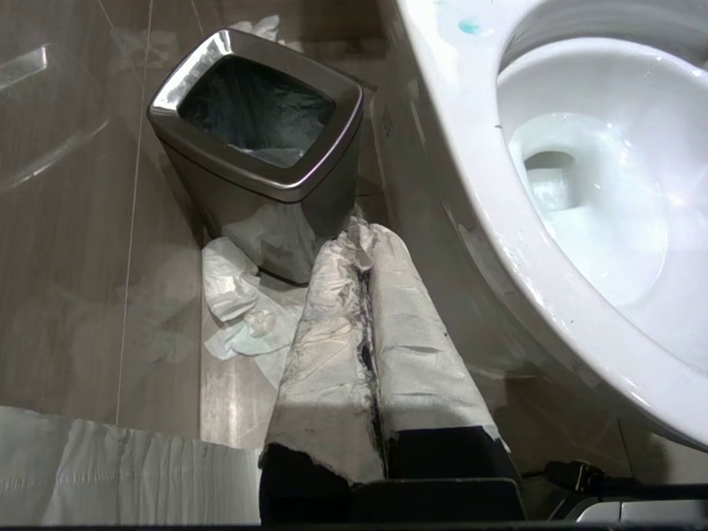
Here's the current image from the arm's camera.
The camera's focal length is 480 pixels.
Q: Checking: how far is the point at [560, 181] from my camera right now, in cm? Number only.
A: 60.8
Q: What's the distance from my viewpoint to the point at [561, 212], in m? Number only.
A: 0.572
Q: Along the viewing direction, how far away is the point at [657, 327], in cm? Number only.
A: 46.6
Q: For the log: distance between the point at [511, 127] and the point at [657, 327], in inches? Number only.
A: 9.7
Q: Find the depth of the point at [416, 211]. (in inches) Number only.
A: 29.3
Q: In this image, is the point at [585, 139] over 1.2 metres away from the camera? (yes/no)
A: No
